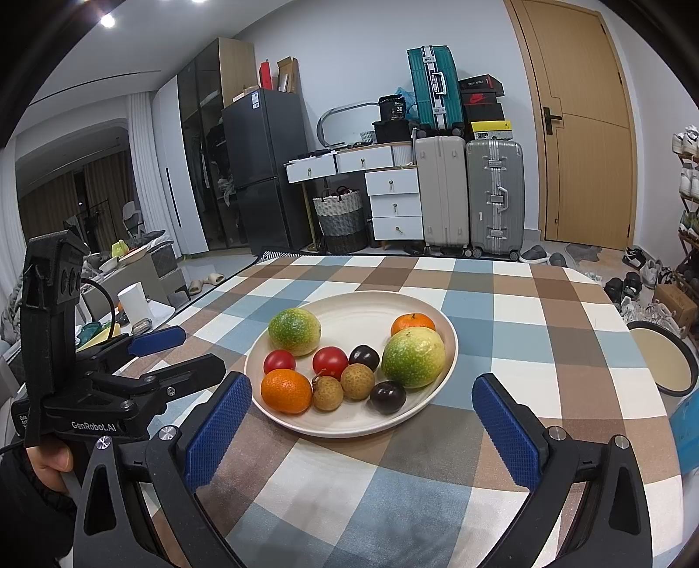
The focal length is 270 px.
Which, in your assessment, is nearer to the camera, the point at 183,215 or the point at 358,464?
the point at 358,464

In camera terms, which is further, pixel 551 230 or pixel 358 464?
pixel 551 230

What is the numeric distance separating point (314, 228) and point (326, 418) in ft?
7.187

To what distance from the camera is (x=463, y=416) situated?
0.186m

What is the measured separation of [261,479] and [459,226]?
1.758 metres

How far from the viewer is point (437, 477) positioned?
0.145 metres

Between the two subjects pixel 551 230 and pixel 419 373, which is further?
pixel 551 230

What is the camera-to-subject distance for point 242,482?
0.150m

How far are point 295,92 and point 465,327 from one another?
2.660 m

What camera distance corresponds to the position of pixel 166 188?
2617 millimetres

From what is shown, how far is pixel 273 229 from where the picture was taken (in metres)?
2.199

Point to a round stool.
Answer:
(659, 358)

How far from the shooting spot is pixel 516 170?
124.9 cm

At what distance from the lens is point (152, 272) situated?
110.8cm

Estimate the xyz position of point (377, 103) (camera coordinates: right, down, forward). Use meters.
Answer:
(0.120, -1.581, 1.715)

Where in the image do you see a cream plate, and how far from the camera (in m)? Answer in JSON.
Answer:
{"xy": [362, 306], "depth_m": 0.331}

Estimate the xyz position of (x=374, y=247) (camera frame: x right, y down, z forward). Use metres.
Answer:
(0.094, -0.421, 2.070)

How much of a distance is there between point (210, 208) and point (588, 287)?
3.218 m

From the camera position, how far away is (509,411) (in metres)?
0.074
